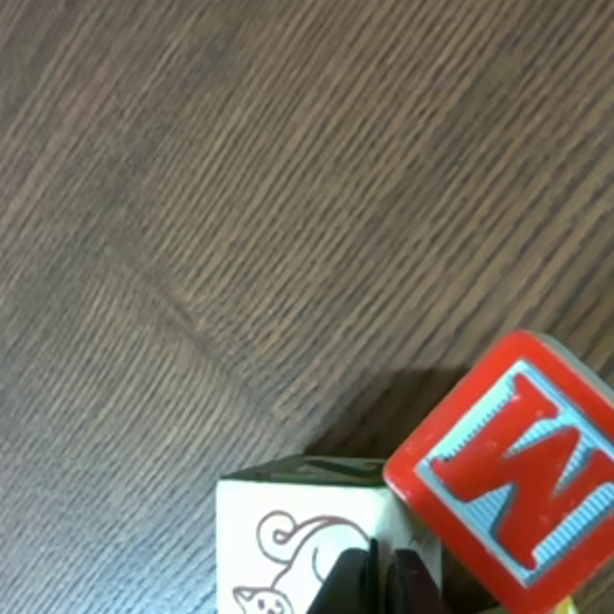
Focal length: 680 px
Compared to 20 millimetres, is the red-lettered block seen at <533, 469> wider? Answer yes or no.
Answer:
Yes.
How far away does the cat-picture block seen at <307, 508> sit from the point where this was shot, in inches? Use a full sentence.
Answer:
The depth of the cat-picture block seen at <307, 508> is 4.0 inches.
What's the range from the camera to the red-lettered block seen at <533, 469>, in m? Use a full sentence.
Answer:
Relative to the camera, the red-lettered block seen at <533, 469> sits at a depth of 0.091 metres.
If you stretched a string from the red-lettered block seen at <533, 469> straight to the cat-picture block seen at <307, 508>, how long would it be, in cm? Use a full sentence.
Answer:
A straight line from the red-lettered block seen at <533, 469> to the cat-picture block seen at <307, 508> would be 3.5 centimetres long.
